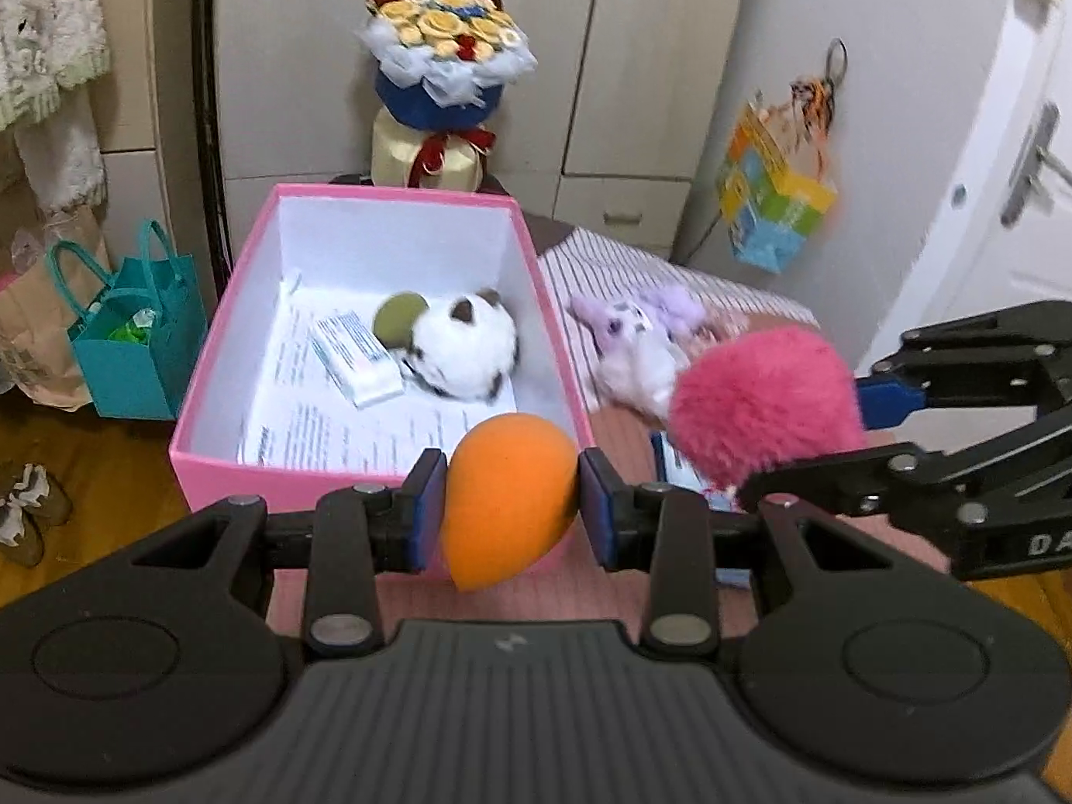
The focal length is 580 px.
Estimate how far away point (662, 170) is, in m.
1.279
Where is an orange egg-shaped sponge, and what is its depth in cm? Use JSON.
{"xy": [507, 500], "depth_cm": 13.3}
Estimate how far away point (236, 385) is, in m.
0.341
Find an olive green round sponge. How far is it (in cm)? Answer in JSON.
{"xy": [398, 318], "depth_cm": 45.0}
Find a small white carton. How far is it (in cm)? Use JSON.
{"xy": [357, 357], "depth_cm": 42.1}
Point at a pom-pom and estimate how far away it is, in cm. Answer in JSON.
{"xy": [765, 404], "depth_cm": 14.8}
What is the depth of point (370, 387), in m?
0.410
